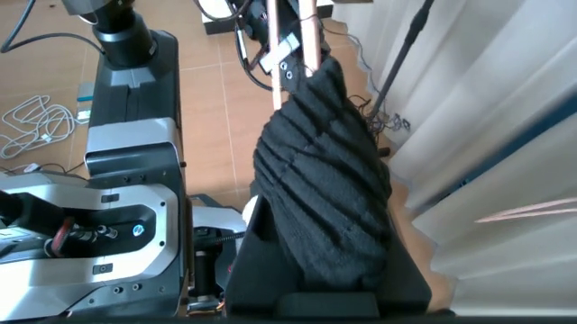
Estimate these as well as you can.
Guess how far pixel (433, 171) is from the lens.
111.7cm, roughly.
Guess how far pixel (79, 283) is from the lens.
37.8cm, roughly.
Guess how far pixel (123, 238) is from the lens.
42.7cm, roughly.
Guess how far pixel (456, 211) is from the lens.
101.1cm, roughly.
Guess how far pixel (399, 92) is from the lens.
125.6cm, roughly.
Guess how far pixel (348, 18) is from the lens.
165.3cm, roughly.
